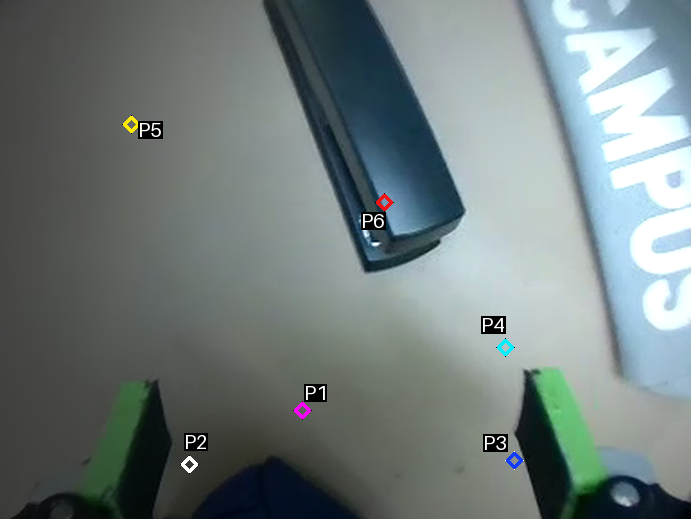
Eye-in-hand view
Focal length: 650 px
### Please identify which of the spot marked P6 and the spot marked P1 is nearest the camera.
The spot marked P6

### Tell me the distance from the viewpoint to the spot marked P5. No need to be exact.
About 246 mm

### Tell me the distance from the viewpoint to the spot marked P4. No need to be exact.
About 266 mm

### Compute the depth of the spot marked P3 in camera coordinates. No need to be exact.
About 266 mm

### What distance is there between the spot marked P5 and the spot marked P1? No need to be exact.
About 133 mm

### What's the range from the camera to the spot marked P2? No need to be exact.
About 246 mm

